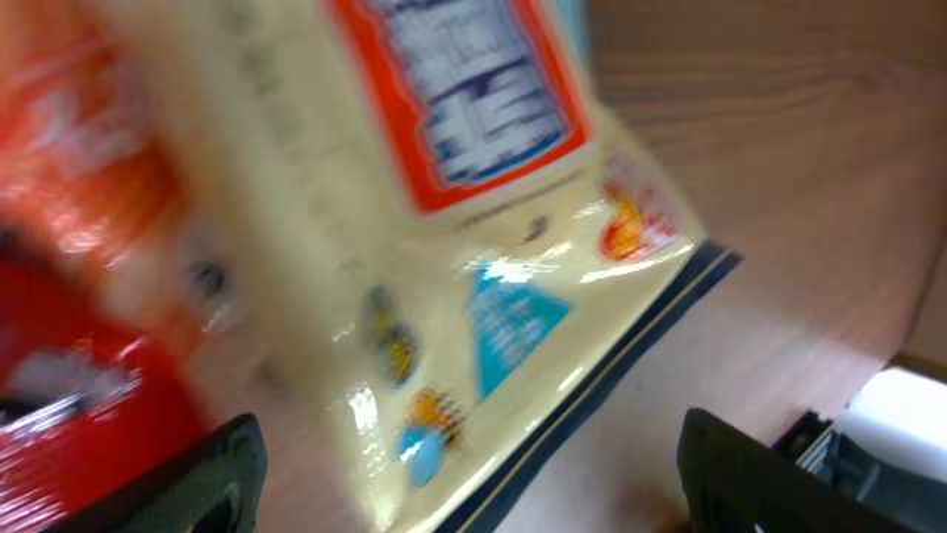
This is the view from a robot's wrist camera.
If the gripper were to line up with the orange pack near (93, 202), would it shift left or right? left
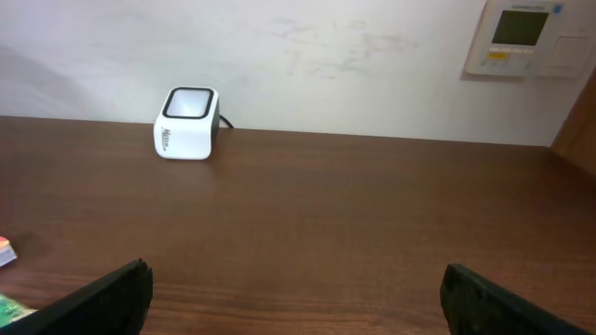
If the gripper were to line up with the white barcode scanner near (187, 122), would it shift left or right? left
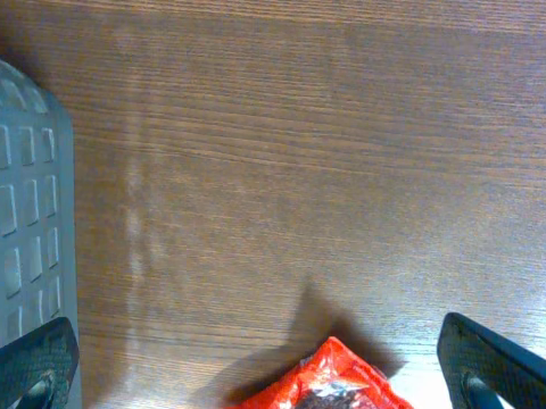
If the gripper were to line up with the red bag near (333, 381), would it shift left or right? right
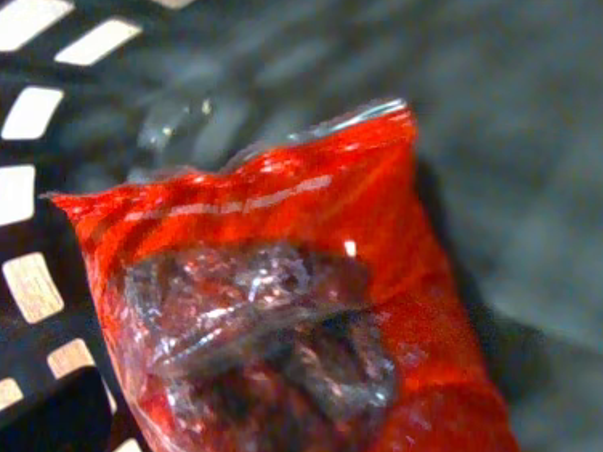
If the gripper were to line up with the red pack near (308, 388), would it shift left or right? left
